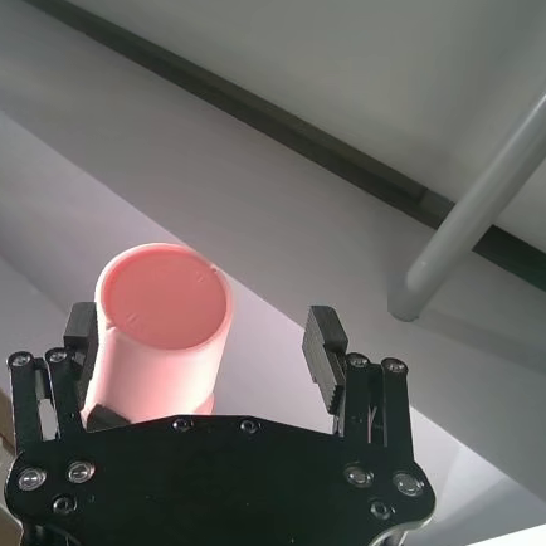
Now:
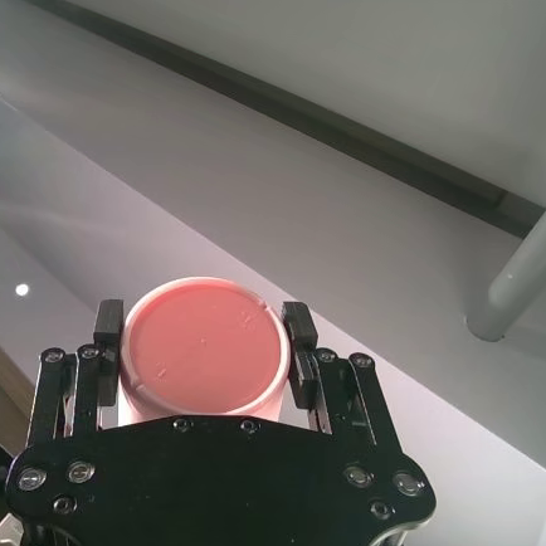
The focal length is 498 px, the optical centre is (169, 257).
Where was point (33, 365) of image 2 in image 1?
out of view
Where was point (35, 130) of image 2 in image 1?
out of view
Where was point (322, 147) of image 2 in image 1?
[265, 139]
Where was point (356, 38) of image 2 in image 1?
[300, 37]
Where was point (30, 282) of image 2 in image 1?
out of view
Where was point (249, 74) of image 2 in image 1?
[199, 65]
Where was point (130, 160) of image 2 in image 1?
[80, 142]
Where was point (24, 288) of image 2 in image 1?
out of view
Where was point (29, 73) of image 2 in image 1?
out of view
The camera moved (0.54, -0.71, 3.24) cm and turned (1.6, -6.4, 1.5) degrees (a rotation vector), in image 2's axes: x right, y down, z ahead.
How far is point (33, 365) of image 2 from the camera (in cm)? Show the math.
Match in image 1: out of view, so can't triangulate
Depth ≈ 125.3 cm
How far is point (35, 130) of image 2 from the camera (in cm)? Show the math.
Match in image 1: out of view, so can't triangulate
Depth ≈ 102.7 cm
